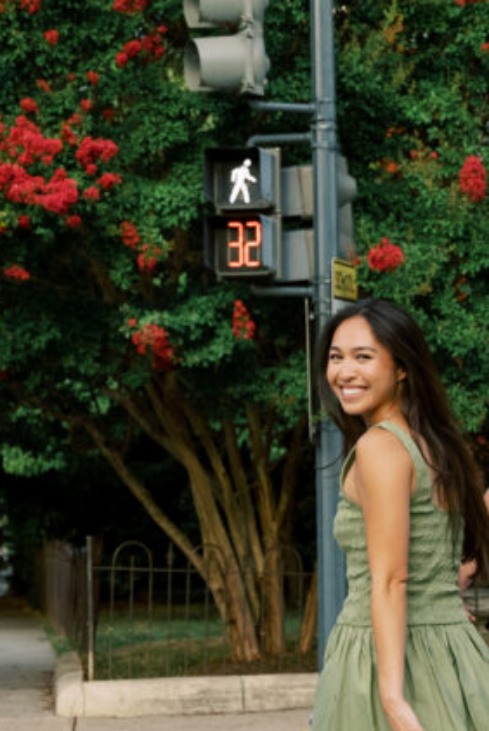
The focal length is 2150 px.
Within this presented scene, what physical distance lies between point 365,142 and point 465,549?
9.72 meters

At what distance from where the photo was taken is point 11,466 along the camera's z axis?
91.9ft

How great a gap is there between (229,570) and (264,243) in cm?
538

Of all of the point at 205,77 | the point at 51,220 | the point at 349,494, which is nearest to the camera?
the point at 349,494

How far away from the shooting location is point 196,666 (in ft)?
54.4

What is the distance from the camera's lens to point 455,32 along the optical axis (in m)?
14.8

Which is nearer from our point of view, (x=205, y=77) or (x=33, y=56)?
(x=205, y=77)

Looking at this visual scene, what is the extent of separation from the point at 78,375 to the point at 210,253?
389 cm

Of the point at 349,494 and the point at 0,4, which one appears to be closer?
the point at 349,494

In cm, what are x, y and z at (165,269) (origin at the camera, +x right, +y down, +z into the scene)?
(-53, -64, 1441)

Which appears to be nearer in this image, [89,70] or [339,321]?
[339,321]

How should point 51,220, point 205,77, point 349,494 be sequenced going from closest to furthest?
point 349,494, point 205,77, point 51,220

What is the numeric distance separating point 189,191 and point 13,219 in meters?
1.17

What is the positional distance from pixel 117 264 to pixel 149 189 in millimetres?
538

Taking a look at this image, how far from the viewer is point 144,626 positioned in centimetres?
2376

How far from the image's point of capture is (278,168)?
1146 cm

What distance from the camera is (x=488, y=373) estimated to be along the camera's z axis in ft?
46.4

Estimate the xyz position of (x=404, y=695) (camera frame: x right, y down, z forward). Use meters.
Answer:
(0.36, 0.75, 4.90)

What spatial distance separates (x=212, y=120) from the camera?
13.9 meters

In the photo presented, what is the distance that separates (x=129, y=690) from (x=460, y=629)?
9269 millimetres

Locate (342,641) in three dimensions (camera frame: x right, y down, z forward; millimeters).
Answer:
(227, 640, 4995)

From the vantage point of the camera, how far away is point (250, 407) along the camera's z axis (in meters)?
15.1

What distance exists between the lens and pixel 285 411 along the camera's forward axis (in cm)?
1410
